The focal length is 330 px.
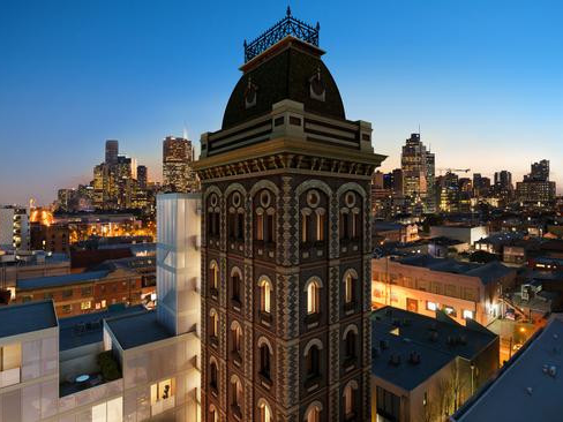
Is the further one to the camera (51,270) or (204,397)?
(51,270)

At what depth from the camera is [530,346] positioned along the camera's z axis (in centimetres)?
2600

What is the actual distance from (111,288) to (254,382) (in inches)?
2273

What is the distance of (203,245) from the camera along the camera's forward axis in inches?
1079

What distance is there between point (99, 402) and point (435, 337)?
3340 cm

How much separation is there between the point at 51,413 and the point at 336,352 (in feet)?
66.4

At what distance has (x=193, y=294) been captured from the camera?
29233 millimetres

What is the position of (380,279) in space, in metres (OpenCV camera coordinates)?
(21.88, 15.10, 71.79)

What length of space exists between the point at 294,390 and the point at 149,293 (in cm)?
6373

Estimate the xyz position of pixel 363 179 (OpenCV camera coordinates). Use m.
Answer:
(5.89, -2.28, 23.10)

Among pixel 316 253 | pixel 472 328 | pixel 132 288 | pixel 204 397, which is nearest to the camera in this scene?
pixel 316 253

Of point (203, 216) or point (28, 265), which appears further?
point (28, 265)

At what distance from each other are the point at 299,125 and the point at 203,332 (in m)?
19.1

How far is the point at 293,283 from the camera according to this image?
62.2 feet

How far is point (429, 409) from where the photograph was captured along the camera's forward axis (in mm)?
27655

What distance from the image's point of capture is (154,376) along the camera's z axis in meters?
27.3

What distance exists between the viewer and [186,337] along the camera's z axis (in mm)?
28497

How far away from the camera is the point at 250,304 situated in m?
21.4

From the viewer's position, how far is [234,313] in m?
23.3

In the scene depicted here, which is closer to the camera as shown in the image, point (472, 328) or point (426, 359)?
point (426, 359)

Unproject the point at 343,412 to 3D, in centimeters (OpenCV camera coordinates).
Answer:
(416, 1348, 2185)

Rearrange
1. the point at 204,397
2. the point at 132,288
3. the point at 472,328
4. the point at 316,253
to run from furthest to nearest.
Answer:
the point at 132,288 → the point at 472,328 → the point at 204,397 → the point at 316,253

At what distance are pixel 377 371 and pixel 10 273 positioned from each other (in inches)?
2918
